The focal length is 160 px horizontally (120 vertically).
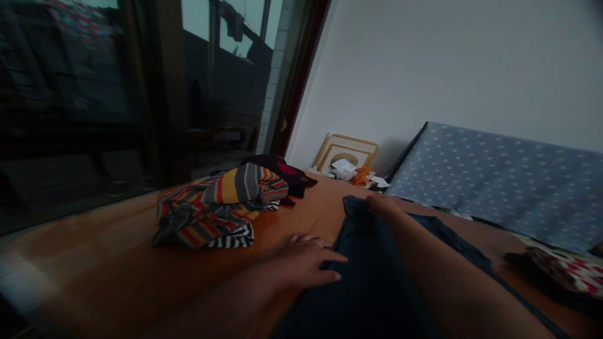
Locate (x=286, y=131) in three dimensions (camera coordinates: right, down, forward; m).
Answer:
(-0.123, -0.430, 1.353)

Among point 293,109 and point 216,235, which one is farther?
point 293,109

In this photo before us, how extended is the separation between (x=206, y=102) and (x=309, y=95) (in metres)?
1.16

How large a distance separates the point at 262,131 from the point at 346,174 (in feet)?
2.94

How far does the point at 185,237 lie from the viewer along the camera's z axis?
0.28 meters

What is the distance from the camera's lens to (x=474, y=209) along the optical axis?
1176 mm

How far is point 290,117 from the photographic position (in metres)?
1.26

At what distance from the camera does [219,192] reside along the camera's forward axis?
0.34 metres

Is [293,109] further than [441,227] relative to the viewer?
Yes

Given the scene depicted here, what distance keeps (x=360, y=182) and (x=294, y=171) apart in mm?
798

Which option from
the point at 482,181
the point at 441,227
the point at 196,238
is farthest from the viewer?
the point at 482,181

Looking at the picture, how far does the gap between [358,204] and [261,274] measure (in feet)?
1.45

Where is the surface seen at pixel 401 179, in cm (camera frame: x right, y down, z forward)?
(76.8, 10.4, 120.5)

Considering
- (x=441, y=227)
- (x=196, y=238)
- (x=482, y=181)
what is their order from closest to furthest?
(x=196, y=238)
(x=441, y=227)
(x=482, y=181)

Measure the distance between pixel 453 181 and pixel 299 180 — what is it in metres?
1.23

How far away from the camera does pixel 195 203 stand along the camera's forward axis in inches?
12.33

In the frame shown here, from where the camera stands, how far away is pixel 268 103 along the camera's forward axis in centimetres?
130.9

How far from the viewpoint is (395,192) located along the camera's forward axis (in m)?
1.25

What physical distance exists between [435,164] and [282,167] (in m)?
1.16

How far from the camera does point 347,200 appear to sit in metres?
0.61

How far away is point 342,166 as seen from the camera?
1.40 meters

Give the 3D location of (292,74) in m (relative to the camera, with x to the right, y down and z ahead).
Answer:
(-0.060, -0.899, 1.139)
